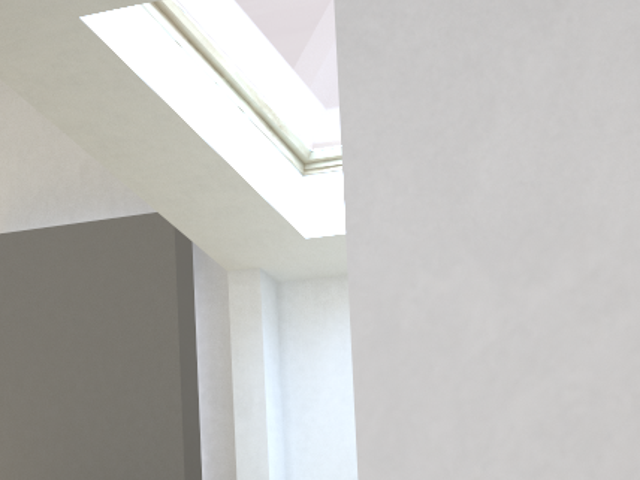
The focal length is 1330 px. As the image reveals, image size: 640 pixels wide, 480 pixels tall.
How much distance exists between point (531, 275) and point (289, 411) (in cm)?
653

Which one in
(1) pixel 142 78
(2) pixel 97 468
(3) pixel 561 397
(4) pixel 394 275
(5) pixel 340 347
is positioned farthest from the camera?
(2) pixel 97 468

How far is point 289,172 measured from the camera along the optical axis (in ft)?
22.0

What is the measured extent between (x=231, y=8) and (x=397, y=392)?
5.21 m

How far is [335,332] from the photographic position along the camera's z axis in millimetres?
7076

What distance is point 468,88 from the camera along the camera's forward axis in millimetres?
732

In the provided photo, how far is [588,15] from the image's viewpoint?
0.70 meters

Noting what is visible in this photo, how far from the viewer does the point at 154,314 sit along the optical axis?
27.2 ft

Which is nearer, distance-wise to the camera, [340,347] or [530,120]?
[530,120]

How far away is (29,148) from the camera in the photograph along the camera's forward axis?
9310 millimetres

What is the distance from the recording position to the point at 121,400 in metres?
8.34

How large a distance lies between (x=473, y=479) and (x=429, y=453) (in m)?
0.03

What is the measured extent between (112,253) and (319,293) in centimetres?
187

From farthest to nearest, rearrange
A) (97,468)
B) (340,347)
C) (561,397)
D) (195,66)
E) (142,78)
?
(97,468), (340,347), (195,66), (142,78), (561,397)

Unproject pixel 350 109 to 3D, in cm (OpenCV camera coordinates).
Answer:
(2, -7, 77)

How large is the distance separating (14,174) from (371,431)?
888 cm

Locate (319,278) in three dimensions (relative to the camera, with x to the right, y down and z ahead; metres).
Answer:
(0.00, 0.21, 7.16)

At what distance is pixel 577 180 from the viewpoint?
70 cm

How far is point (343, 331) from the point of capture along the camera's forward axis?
7.05 m

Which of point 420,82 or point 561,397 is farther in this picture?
point 420,82

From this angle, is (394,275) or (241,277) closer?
(394,275)

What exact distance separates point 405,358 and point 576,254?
112mm

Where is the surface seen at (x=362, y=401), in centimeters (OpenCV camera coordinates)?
(2, 9, 74)
